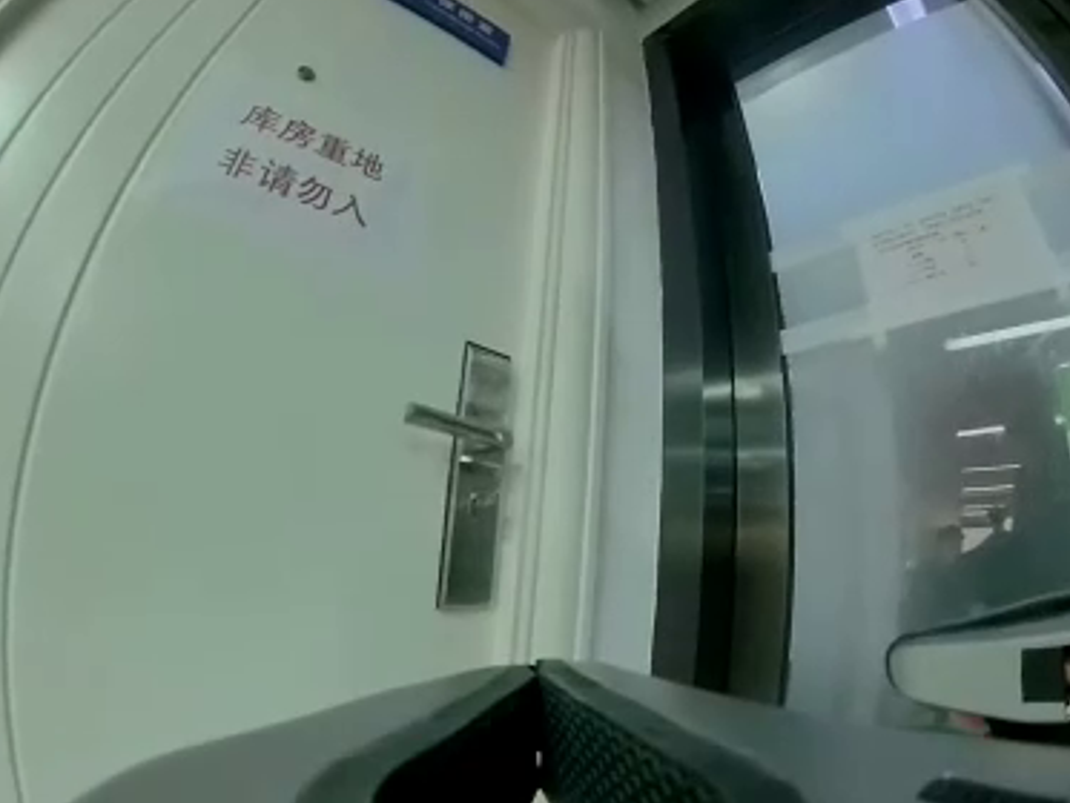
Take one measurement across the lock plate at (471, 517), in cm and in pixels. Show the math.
Actual span ~ 33.4 cm
Edges: (461, 607), (488, 348)
Apparent span = sqrt((488 - 461)**2 + (607 - 348)**2) = 260 px
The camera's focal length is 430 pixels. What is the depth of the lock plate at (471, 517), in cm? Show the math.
Depth = focal length * actual span / apparent span = 430 * 33.4 / 260 = 55.2 cm
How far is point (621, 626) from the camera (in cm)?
62.6
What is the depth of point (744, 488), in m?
0.73
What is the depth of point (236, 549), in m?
0.36
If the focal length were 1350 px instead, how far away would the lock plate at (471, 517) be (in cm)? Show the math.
Depth = focal length * actual span / apparent span = 1350 * 33.4 / 260 = 173.4 cm
